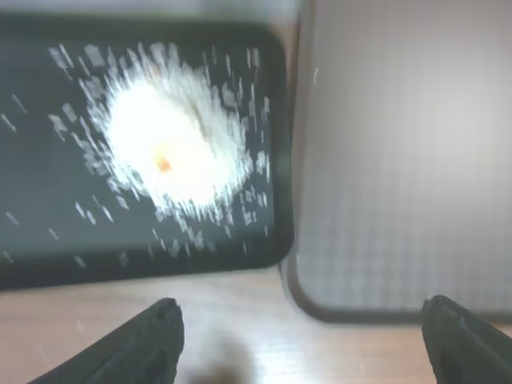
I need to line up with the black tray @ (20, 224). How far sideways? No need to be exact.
0.20 m to the left
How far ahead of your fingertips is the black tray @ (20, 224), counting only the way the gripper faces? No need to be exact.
0.14 m
